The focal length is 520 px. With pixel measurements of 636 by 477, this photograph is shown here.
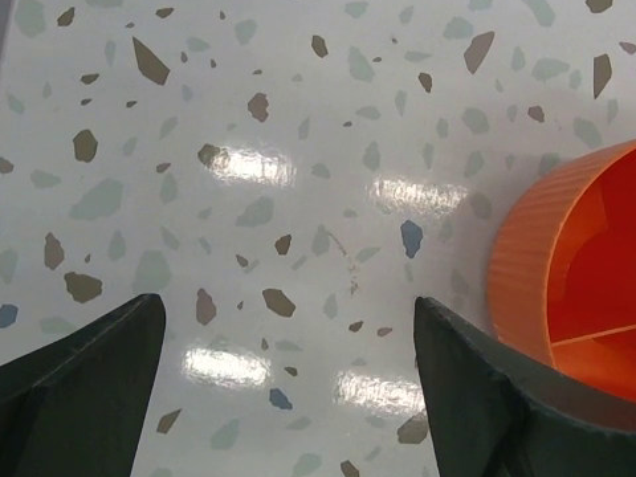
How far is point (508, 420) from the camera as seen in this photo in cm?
8.1

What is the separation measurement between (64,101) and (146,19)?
0.223ft

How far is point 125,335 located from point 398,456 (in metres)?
0.230

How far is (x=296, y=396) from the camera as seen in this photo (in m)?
0.300

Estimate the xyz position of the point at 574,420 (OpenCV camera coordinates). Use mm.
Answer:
(32, 23, 65)

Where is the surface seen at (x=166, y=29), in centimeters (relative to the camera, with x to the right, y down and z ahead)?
(-8.9, -12.2, 29.6)

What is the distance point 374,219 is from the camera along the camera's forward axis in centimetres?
29.9

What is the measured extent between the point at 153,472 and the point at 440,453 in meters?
0.234

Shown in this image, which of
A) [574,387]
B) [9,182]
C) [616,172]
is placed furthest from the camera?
[9,182]

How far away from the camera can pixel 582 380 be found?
0.286 metres

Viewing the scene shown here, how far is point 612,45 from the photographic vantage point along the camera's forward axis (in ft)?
0.983

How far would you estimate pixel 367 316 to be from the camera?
30.0cm

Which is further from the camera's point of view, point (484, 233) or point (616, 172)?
point (484, 233)

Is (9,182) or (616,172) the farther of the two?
(9,182)

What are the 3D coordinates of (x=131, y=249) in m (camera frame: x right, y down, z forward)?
(-0.108, 0.006, 0.298)

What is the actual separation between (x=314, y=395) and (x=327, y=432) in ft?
0.074

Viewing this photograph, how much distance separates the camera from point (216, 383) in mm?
300

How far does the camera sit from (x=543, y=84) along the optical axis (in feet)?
0.982

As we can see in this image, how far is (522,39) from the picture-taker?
29.9 cm

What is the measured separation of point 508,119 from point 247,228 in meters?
0.165

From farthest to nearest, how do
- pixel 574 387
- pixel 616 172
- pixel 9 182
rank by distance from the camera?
pixel 9 182 → pixel 616 172 → pixel 574 387

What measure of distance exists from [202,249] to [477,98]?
18.3cm
